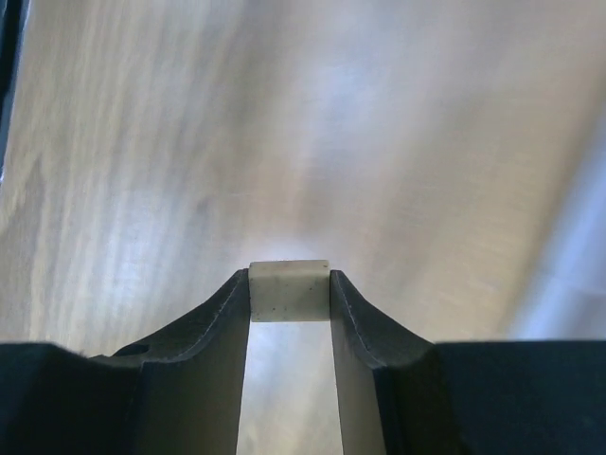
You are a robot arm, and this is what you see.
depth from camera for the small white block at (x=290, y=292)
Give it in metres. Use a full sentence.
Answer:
From where the picture was taken, the small white block at (x=290, y=292) is about 0.139 meters away.
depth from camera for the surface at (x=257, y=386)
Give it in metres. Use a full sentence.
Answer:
From where the picture was taken, the surface at (x=257, y=386) is about 0.256 meters away.
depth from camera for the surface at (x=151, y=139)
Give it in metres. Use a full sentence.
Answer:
From where the picture was taken, the surface at (x=151, y=139) is about 0.210 meters away.
